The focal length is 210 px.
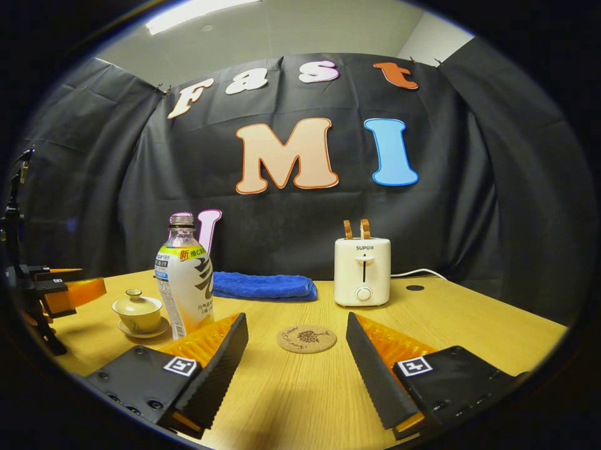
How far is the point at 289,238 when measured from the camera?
69.4 cm

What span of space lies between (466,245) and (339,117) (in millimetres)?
720

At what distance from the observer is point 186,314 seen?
161mm

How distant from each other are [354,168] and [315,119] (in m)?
0.272

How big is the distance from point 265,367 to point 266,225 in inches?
21.83

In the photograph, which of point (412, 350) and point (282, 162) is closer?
point (412, 350)

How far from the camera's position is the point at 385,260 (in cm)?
39.7

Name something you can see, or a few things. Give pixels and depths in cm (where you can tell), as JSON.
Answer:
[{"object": "round cork coaster", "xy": [307, 338], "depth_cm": 27.7}, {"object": "white toaster", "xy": [362, 272], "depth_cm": 40.4}, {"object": "lidded teacup", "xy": [137, 310]}]

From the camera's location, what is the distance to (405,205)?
607mm

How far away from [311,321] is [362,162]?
58.4 cm

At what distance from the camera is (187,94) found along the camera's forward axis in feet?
2.578

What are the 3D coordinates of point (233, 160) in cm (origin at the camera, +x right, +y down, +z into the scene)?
(-26.3, -28.9, 72.1)

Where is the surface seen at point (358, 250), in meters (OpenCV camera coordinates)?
(0.123, 0.062, 0.412)

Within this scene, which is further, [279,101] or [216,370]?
[279,101]

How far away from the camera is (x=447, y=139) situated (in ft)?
1.809

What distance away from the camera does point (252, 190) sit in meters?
0.708

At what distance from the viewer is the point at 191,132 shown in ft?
2.464

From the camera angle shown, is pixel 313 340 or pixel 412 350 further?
pixel 313 340
